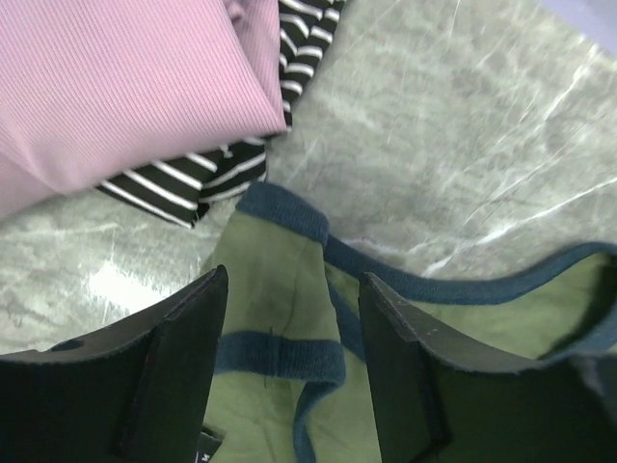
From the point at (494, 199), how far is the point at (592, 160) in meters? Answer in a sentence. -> From the point at (494, 199) to the point at (592, 160) it is 0.063 metres.
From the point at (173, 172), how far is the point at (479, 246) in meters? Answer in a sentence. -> From the point at (173, 172) to the point at (479, 246) it is 0.169 metres.
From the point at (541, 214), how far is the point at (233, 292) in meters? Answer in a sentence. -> From the point at (541, 214) to the point at (233, 292) it is 0.181 metres.
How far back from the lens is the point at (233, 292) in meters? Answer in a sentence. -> From the viewpoint of this photo, the point at (233, 292) is 0.151 metres away.
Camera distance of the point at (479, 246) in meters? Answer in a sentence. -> The camera sees the point at (479, 246) at a depth of 0.215 metres.
